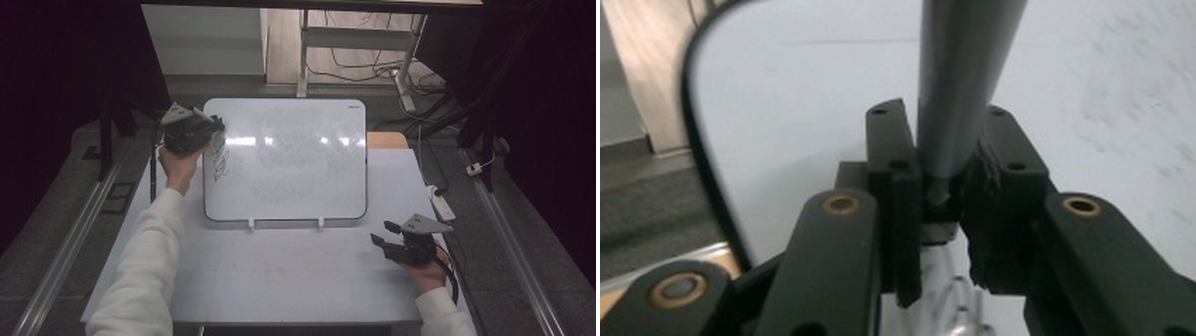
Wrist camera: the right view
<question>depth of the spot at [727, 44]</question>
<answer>About 4.6 inches from the camera.</answer>
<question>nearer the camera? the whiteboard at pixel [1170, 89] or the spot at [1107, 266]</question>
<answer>Looks like the spot at [1107, 266].</answer>
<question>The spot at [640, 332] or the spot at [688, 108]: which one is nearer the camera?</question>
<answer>the spot at [640, 332]</answer>
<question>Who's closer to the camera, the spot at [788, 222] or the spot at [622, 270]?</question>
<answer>Closer: the spot at [788, 222]</answer>
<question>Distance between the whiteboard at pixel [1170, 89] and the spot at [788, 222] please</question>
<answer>approx 6.9 inches</answer>
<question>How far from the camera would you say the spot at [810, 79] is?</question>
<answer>4.8 inches.</answer>
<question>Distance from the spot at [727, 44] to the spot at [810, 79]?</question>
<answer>They're about 0.9 inches apart.</answer>
